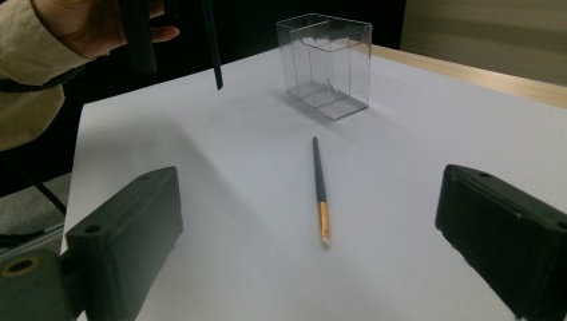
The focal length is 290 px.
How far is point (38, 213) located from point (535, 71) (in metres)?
2.282

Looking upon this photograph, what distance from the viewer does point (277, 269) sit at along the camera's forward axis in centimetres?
20.5

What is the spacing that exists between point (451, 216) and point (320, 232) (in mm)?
149

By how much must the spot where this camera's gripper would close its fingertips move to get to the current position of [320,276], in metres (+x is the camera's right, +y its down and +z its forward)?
(0.016, 0.072, 0.084)

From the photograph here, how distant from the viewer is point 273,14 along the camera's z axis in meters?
0.961

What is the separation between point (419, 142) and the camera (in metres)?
0.300

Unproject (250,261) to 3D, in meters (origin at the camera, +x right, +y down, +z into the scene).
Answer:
(-0.024, 0.075, 0.214)

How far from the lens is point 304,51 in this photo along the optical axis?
351 millimetres

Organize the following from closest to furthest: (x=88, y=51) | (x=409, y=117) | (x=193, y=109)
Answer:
(x=88, y=51)
(x=409, y=117)
(x=193, y=109)

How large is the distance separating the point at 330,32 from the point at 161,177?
0.351 metres

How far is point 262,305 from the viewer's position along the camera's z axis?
0.186m

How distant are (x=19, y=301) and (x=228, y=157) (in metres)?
0.285

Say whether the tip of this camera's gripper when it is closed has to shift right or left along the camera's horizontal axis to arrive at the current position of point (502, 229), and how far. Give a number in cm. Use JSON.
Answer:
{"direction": "right", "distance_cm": 4.2}

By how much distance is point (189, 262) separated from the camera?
22.1 centimetres

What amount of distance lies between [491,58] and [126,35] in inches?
56.88

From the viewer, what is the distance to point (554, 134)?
27.9 cm

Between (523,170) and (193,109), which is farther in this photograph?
(193,109)

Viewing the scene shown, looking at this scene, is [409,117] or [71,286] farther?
[409,117]

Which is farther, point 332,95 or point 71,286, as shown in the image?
point 332,95

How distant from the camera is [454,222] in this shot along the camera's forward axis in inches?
3.28

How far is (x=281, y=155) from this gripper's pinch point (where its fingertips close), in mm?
203

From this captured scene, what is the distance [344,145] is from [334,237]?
0.405ft

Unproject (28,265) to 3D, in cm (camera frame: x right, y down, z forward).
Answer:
(-4.2, 1.8, 4.8)

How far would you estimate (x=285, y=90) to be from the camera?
45.5cm

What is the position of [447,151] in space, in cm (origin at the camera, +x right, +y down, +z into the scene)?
(15.9, -0.8, 28.0)

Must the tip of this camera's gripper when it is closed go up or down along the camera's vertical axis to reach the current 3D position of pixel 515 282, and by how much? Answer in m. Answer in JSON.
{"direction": "down", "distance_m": 0.021}

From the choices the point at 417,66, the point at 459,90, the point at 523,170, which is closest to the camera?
the point at 523,170
